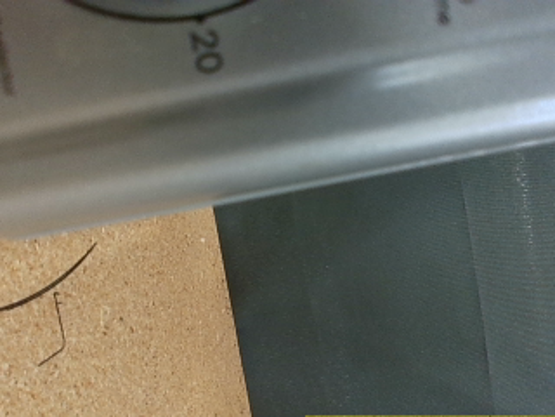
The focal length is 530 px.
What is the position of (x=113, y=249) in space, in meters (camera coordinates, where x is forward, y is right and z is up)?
(0.263, -0.085, -0.021)

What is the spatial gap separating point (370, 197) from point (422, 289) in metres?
0.081

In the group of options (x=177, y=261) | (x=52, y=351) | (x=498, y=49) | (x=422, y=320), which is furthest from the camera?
(x=422, y=320)

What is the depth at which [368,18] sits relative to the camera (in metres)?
0.052

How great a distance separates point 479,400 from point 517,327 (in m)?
0.065

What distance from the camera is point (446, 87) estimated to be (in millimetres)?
52

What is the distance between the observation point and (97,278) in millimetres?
244

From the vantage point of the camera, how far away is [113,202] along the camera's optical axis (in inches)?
2.27

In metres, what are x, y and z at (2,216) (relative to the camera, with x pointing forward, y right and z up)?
(0.058, -0.031, -0.001)

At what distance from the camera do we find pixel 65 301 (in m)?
0.217

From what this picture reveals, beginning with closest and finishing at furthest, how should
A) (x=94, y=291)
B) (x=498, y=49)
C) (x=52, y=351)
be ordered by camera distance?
(x=498, y=49) < (x=52, y=351) < (x=94, y=291)

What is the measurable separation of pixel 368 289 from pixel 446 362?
81mm

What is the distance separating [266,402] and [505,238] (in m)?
0.236

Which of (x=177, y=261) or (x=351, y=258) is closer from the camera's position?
(x=177, y=261)

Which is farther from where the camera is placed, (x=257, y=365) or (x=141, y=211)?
(x=257, y=365)

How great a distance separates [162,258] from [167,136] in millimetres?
274

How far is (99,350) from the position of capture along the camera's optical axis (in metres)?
0.236

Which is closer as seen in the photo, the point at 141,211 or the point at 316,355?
the point at 141,211

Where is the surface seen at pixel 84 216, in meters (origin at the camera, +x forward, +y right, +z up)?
(0.060, -0.023, -0.001)

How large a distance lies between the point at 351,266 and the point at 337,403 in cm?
11.5

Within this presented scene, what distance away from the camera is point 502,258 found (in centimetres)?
39.4

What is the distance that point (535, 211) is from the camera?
387 mm

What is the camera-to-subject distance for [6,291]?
7.26 inches
